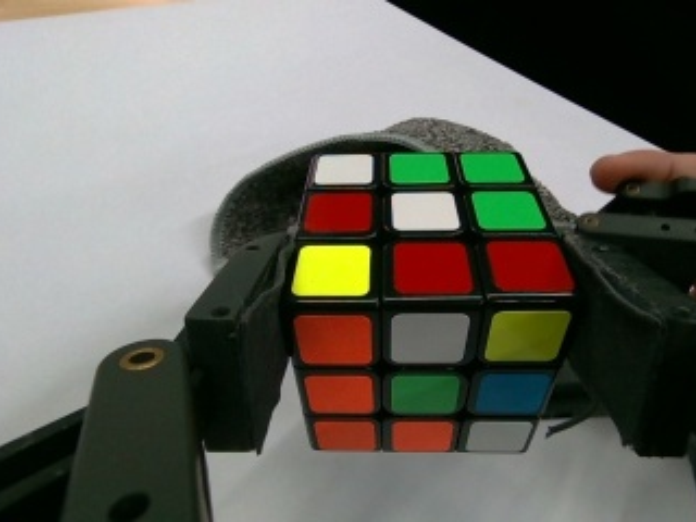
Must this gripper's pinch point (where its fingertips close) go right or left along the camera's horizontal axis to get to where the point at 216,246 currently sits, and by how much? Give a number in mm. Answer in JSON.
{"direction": "left", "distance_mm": 77}

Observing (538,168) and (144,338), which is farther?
(538,168)

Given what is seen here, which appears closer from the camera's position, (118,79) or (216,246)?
(216,246)

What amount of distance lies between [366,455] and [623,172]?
0.465 ft

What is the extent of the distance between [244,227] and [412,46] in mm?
311

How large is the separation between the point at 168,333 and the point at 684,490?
8.80 inches

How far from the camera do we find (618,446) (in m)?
0.198

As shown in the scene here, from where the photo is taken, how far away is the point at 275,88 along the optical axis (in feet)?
1.115

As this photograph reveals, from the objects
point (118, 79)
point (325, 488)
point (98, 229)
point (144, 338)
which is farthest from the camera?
point (118, 79)

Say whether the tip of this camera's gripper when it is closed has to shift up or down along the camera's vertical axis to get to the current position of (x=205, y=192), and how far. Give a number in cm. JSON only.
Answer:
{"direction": "up", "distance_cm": 3.8}

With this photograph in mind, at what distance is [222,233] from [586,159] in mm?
299

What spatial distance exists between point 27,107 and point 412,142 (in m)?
0.215

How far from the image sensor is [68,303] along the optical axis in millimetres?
192

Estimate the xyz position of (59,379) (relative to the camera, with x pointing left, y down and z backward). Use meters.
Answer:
(0.101, 0.041, -0.171)

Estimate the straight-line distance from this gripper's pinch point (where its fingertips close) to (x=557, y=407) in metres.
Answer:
0.070

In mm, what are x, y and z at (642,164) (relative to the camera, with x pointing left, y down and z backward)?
(-110, -36, -168)

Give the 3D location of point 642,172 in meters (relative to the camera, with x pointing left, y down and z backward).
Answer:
(-0.110, -0.033, -0.168)

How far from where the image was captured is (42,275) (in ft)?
0.649

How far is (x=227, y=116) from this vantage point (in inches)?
11.88

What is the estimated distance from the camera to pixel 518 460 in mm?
184

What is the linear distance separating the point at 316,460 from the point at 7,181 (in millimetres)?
191

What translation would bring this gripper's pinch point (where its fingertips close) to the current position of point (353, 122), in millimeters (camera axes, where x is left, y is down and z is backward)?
(13, -98, -219)

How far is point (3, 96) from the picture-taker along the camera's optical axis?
269 millimetres

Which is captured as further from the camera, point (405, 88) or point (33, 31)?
point (405, 88)

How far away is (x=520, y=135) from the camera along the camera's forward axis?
1.226ft

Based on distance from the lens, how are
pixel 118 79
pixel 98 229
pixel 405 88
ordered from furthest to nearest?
1. pixel 405 88
2. pixel 118 79
3. pixel 98 229

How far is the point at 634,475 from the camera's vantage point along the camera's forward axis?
0.189 m
